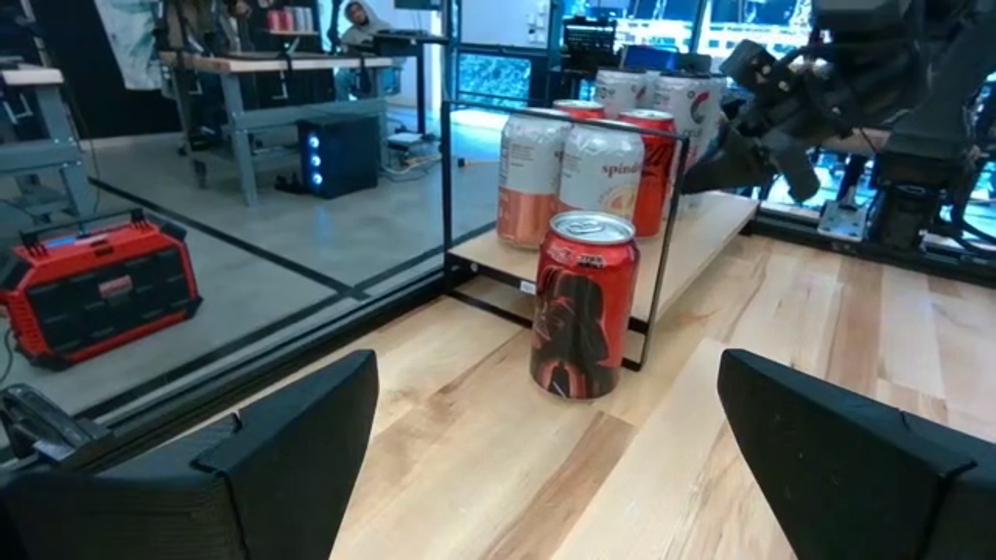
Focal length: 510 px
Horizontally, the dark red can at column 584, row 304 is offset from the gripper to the right.
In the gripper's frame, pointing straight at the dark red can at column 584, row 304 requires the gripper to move down.
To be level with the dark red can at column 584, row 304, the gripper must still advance 19 cm.
